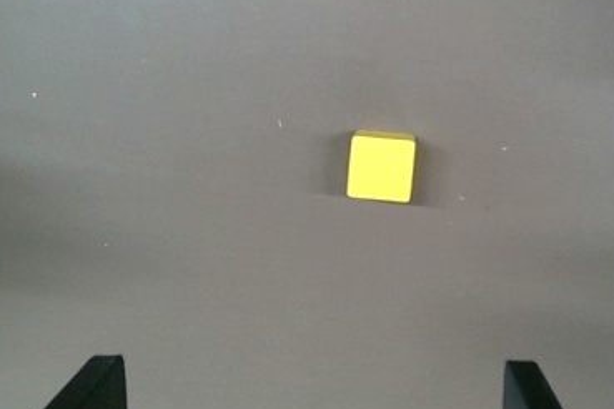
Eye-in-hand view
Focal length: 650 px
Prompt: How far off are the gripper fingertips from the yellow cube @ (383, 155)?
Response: About 34.8 cm

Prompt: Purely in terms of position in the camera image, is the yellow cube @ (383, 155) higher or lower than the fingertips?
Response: Higher

